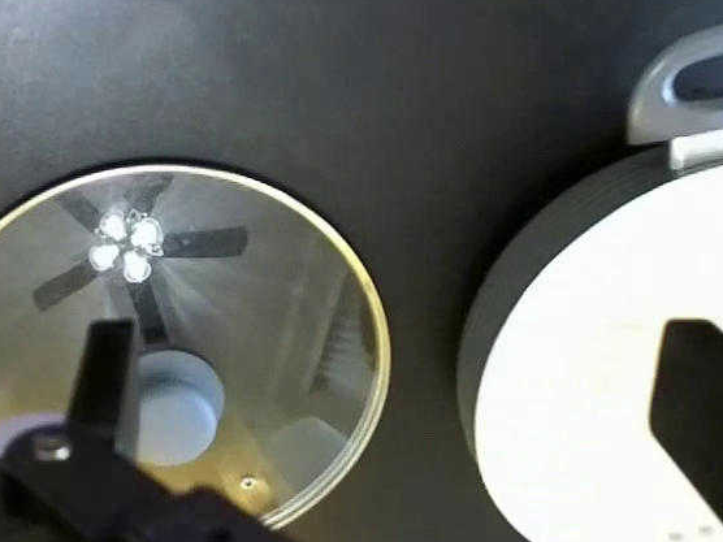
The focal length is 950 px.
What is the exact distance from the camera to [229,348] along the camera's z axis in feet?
1.801

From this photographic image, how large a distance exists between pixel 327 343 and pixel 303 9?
0.193 m

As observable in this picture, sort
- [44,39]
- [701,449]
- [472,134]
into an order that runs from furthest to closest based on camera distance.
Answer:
[472,134] → [44,39] → [701,449]

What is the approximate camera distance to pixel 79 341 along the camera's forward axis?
0.525 meters

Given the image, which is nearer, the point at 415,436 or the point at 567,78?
the point at 567,78

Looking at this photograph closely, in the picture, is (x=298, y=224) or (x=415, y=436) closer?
(x=298, y=224)

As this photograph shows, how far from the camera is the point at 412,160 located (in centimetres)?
52.4

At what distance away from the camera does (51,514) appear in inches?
3.92

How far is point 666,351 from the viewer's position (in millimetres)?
167

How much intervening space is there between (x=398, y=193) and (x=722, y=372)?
38.7cm

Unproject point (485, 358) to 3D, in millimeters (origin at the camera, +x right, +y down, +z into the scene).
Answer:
(63, 45, 513)

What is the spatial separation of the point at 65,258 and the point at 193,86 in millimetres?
117

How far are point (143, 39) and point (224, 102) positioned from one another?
0.052m

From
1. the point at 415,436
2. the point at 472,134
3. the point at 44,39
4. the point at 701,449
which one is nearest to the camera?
the point at 701,449

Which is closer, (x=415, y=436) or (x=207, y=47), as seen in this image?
(x=207, y=47)

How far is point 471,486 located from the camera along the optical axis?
63.6cm

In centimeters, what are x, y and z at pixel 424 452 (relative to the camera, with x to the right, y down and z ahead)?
(3.8, 11.5, 61.6)

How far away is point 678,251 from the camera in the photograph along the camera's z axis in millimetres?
509

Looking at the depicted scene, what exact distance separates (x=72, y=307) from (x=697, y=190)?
1.076ft

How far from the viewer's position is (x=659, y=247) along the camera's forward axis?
50.5cm

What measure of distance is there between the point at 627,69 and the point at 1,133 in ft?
1.074

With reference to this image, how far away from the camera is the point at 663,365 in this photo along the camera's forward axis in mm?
168

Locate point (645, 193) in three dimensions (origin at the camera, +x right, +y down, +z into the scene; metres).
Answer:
(0.135, -0.038, 0.487)
